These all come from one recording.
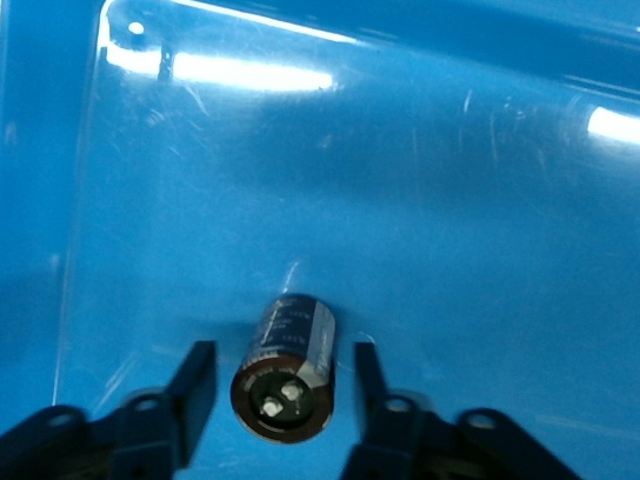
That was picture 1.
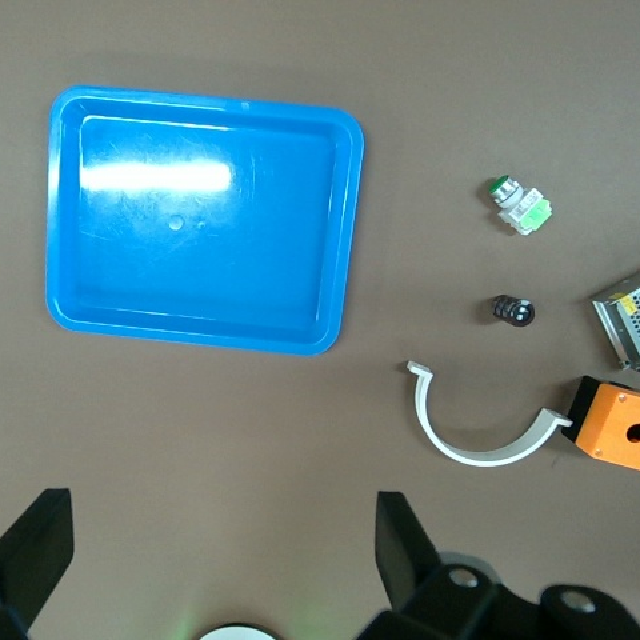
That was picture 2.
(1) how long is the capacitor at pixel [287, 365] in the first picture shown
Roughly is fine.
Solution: 51 millimeters.
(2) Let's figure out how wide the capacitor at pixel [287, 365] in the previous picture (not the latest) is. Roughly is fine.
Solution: 28 millimeters.
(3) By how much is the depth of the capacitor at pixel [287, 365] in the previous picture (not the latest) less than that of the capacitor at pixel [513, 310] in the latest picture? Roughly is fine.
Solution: 413 millimeters.
